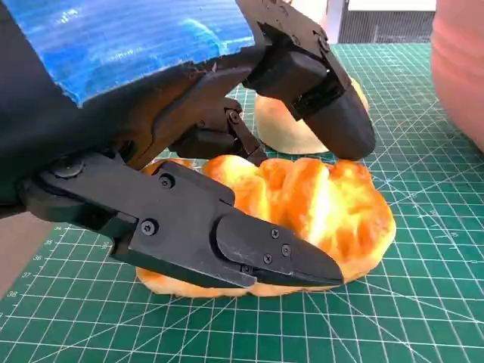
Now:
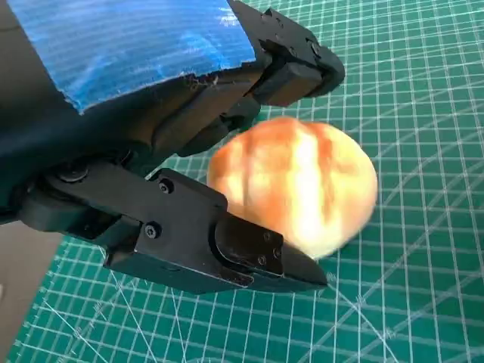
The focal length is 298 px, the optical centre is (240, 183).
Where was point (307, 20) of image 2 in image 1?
hidden
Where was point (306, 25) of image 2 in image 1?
hidden
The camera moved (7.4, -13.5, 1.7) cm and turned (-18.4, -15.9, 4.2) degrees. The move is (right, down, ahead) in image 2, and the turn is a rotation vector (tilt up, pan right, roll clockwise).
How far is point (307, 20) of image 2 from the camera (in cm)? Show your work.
In image 1: hidden, so can't triangulate
Depth by eye ≈ 23.3 cm
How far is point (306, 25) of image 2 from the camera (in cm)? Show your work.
In image 1: hidden, so can't triangulate
Depth by eye ≈ 23.0 cm
